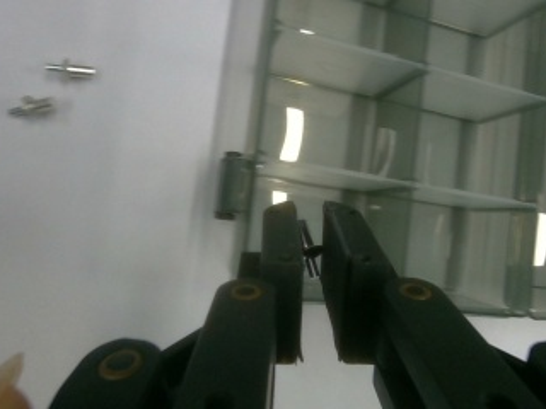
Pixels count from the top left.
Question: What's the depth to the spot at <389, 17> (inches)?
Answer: approximately 7.1 in

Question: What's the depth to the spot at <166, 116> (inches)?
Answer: approximately 6.3 in

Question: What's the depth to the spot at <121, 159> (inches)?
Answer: approximately 6.1 in

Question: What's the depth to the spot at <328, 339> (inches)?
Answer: approximately 6.9 in

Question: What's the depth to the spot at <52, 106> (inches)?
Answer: approximately 5.8 in

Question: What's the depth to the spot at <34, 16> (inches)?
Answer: approximately 5.8 in

